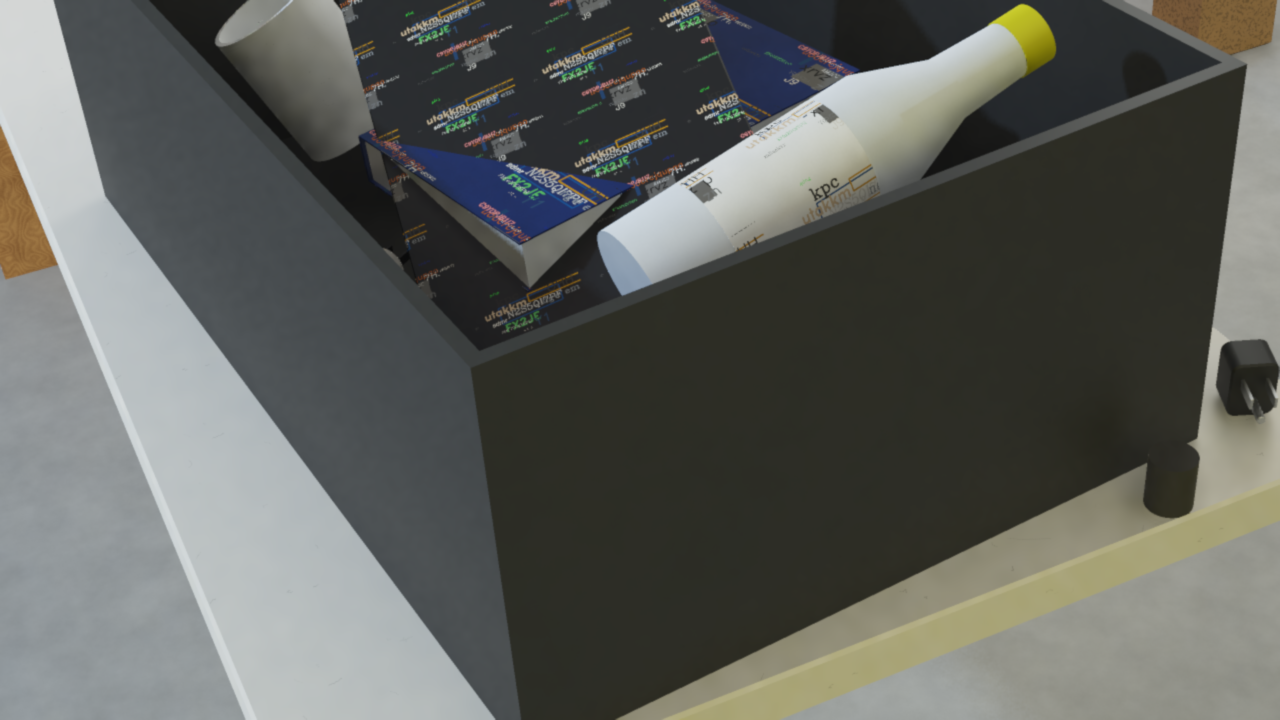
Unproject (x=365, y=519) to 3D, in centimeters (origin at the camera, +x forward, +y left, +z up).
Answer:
(98.1, 13.8, -8.0)

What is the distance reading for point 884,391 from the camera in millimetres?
877

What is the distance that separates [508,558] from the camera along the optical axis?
0.806 m

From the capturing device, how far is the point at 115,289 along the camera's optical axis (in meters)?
1.210

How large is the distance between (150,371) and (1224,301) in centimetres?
139.7

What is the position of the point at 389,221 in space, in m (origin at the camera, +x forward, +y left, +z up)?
(1.248, 0.160, 0.088)

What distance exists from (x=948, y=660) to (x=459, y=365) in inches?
43.02

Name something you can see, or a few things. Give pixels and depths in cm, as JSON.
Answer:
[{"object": "mug", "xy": [301, 70], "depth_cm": 117.4}, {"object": "bottle", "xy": [824, 154], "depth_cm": 86.8}]

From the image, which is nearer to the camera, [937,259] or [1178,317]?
[937,259]

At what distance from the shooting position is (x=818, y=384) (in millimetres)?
852

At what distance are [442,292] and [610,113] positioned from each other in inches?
4.87

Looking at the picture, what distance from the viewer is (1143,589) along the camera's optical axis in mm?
1814

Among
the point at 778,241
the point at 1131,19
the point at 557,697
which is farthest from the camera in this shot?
the point at 1131,19

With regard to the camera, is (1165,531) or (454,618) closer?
(454,618)

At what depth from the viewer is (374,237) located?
4.046 feet

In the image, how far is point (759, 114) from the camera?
3.246 ft

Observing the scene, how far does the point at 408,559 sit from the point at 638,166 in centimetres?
22.0

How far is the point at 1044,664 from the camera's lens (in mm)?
1745
